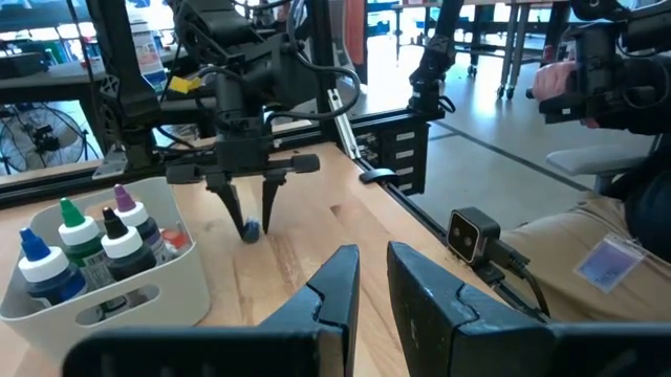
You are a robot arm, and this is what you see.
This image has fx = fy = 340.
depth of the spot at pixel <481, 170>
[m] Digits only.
2.399
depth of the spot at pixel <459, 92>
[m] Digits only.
4.215
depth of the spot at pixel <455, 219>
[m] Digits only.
0.357
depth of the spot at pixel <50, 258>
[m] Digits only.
0.260
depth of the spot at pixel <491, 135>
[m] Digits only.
2.936
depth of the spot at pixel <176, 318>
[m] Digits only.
0.300
